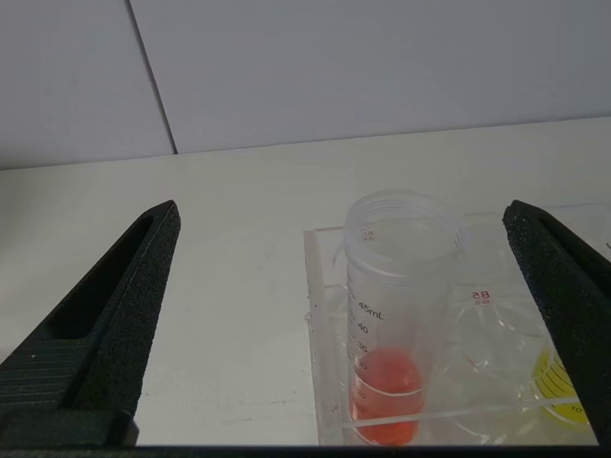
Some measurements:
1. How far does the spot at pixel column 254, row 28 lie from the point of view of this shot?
28.4 cm
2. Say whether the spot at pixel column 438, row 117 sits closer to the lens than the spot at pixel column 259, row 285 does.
No
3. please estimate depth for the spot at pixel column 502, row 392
19.3 cm
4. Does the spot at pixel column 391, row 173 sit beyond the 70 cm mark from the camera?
No
